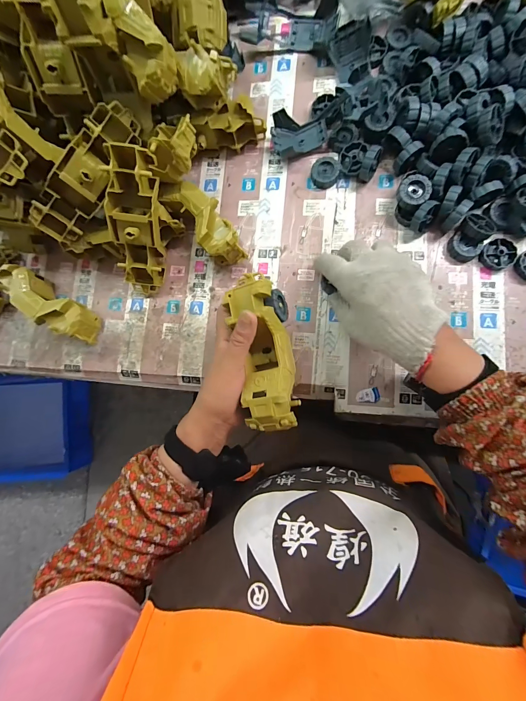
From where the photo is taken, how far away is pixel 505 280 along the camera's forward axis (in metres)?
0.374

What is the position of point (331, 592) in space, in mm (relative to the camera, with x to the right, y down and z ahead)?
(52, 186, 223)

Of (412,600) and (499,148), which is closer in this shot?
(412,600)

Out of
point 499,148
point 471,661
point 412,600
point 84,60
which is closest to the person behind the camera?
point 471,661

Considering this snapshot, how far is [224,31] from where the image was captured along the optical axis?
1.140 ft

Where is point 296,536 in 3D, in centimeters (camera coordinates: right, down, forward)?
(3.0, 16.4, 25.5)

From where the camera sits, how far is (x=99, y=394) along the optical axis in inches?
46.84

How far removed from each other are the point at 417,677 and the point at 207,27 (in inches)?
24.10

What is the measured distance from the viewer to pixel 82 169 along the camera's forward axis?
1.130 ft

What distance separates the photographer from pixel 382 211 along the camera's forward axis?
0.399 m

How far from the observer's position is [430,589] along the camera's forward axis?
0.210m

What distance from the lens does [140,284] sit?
42.1cm

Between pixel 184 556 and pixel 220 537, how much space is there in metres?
0.036

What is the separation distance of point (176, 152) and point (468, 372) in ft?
1.295

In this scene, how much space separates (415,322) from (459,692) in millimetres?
250

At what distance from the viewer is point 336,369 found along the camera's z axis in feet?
1.272

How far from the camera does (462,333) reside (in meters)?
0.374

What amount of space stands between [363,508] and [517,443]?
0.145 meters

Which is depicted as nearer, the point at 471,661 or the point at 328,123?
the point at 471,661

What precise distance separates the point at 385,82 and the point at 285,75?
14.8 cm

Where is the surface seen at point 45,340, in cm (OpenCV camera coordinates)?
(-34.4, -1.6, 45.8)

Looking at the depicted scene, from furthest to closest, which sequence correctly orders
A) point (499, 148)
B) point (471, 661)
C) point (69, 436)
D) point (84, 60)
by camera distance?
point (69, 436), point (499, 148), point (84, 60), point (471, 661)

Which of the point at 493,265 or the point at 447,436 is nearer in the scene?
the point at 447,436
